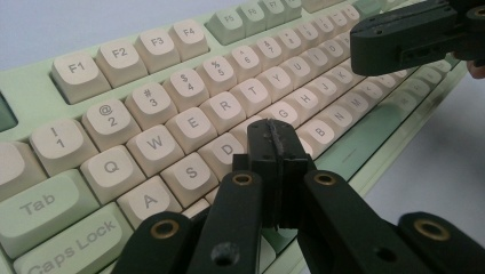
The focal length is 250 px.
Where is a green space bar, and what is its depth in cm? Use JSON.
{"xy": [342, 159], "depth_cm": 12.4}
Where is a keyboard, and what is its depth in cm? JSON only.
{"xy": [128, 113], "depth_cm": 10.3}
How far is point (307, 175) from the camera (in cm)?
7.3
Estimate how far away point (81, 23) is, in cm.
16.9
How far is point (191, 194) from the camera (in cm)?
9.7
